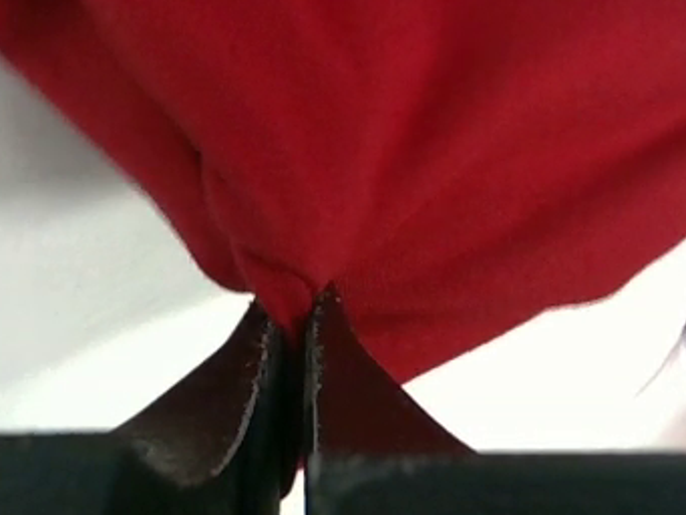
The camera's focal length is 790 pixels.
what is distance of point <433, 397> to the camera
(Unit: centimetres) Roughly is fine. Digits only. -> 33
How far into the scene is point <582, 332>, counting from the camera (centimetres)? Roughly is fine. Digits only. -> 38
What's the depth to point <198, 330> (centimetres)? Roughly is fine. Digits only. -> 25
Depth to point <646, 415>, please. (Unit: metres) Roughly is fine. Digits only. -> 0.46
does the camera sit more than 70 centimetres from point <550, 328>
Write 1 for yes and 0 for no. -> 0
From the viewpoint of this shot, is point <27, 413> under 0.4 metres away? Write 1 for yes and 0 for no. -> 1
